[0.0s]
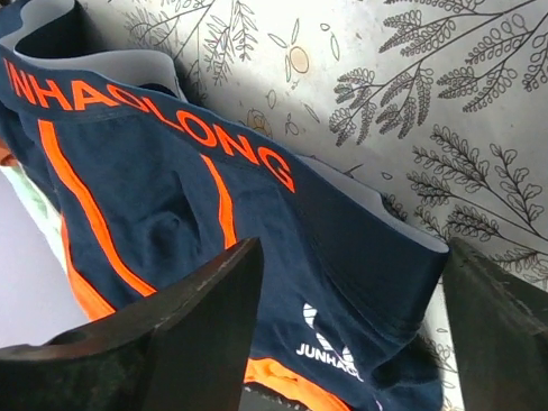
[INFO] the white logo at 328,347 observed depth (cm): 21.2
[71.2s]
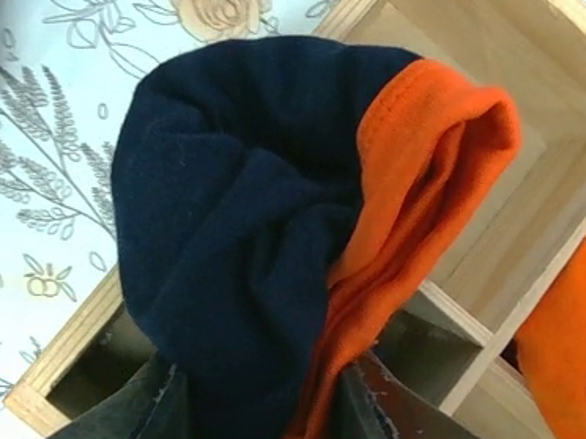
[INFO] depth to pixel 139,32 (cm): 20.6
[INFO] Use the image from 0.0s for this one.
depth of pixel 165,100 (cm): 18.2
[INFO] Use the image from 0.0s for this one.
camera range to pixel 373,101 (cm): 14.4
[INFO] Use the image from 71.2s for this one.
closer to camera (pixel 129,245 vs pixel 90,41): pixel 129,245
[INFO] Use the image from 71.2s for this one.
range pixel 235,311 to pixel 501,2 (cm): 11.7
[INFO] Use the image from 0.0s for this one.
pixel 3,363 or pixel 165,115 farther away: pixel 165,115
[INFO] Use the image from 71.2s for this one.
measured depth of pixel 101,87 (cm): 20.2
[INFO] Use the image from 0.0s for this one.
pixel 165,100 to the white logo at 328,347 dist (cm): 12.1
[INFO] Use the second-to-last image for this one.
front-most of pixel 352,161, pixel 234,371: pixel 234,371
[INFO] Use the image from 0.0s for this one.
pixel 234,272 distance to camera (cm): 11.8
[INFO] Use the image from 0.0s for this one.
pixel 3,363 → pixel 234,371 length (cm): 7.5
